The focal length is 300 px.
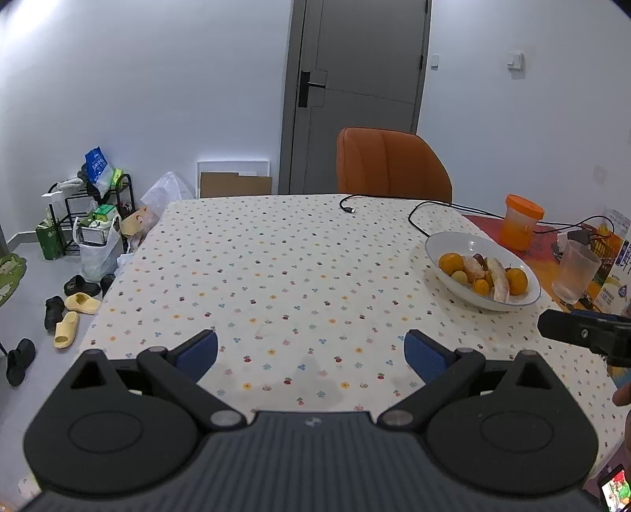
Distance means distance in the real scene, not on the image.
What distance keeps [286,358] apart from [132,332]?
0.569 feet

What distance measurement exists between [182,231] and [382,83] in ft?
5.397

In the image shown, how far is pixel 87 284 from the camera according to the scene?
1.316m

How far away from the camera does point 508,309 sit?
0.330 m

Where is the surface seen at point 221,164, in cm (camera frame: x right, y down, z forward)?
(-55.8, -60.8, 165.9)

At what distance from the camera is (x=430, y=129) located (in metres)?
1.569

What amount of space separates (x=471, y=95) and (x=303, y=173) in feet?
3.639

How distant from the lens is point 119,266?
1368mm

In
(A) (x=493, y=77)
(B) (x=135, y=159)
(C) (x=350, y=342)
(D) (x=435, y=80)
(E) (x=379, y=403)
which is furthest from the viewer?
(B) (x=135, y=159)

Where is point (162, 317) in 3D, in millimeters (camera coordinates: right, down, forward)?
(-171, 61, 301)

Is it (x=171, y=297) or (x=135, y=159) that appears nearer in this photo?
(x=171, y=297)

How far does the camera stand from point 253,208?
22.86 inches

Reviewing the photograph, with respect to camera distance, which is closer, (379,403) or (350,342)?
(379,403)

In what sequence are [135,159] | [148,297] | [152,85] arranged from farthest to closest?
1. [135,159]
2. [152,85]
3. [148,297]

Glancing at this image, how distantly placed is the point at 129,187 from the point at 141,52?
2.896 feet

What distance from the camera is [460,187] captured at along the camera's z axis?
137.1 centimetres

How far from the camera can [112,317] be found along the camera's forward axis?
286mm

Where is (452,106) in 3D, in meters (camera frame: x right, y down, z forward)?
(0.773, -0.877, 1.327)

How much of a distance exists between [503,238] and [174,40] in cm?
187.0

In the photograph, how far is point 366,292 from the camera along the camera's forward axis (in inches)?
14.97

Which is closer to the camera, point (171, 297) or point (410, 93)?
point (171, 297)

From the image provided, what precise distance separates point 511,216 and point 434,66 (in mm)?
1436

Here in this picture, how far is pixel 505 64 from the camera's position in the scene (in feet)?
2.831
